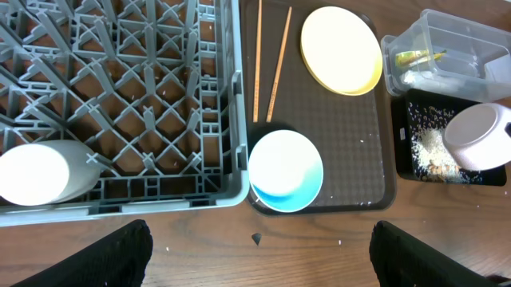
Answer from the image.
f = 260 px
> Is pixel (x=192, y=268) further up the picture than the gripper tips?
No.
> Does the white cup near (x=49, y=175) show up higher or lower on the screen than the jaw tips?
Higher.
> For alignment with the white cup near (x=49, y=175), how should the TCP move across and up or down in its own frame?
Left by 193 millimetres, then down by 59 millimetres.
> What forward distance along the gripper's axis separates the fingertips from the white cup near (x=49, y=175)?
130 millimetres.
